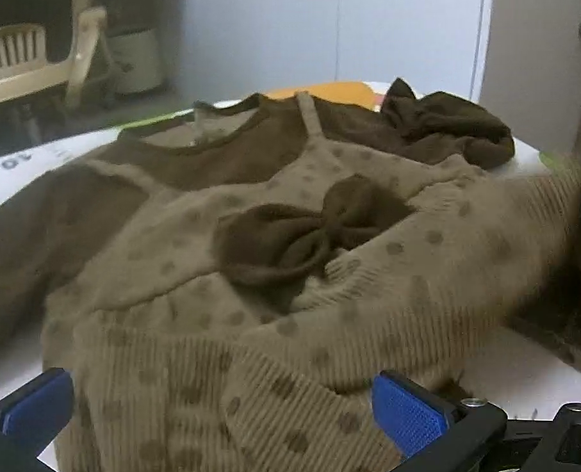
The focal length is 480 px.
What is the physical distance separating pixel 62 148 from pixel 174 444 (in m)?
0.338

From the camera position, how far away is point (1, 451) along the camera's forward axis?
0.066m

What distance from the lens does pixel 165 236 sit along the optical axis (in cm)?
31.7

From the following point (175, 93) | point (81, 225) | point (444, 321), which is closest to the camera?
point (444, 321)

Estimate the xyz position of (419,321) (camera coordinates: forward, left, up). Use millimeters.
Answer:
(224, -63, -40)

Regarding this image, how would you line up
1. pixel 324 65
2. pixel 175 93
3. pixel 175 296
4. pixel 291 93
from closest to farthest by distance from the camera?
pixel 175 296 < pixel 291 93 < pixel 324 65 < pixel 175 93

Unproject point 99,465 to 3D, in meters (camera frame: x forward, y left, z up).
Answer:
(0.196, 0.088, -0.109)

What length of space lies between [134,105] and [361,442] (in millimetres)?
1900

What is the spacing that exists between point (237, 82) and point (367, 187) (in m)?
1.277

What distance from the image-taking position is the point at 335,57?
1072 mm

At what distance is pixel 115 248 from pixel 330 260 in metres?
0.142

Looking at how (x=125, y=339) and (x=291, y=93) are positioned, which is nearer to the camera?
(x=125, y=339)

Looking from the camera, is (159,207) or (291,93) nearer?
(159,207)

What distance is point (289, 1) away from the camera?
112.0cm

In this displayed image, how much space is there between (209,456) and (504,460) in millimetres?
151

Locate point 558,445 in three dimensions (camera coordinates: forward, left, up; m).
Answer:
(0.074, -0.052, -0.038)

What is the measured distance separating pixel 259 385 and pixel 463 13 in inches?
29.59

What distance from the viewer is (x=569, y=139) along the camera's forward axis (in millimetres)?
1086

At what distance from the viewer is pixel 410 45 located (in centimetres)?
86.7

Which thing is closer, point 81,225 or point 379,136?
point 81,225

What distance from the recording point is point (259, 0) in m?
1.226

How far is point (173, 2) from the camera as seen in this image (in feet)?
5.478

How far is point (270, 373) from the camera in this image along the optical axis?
228 mm
